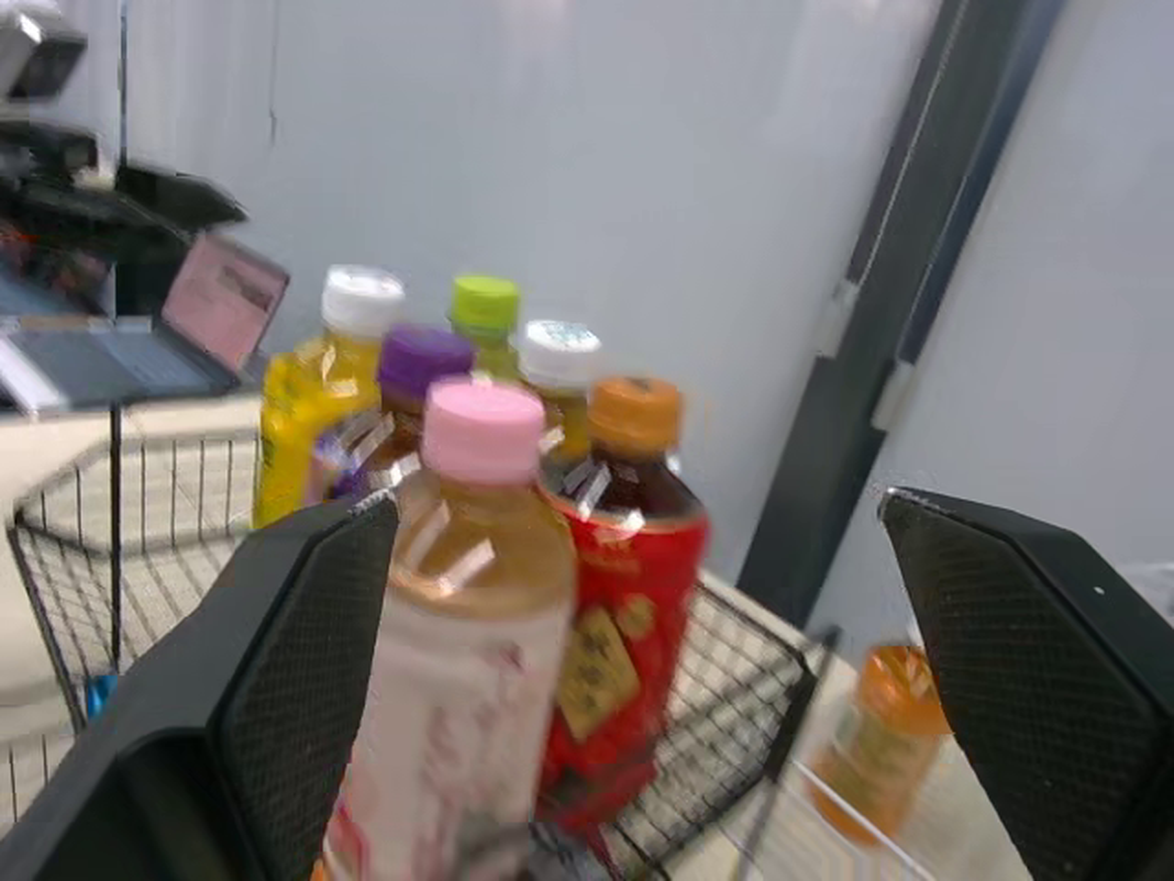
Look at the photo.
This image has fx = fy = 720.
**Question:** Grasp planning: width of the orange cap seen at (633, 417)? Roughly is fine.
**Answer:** The width of the orange cap seen at (633, 417) is 3 centimeters.

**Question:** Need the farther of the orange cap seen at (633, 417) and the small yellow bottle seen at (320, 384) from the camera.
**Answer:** When the orange cap seen at (633, 417) and the small yellow bottle seen at (320, 384) are compared by camera distance, the farther is the small yellow bottle.

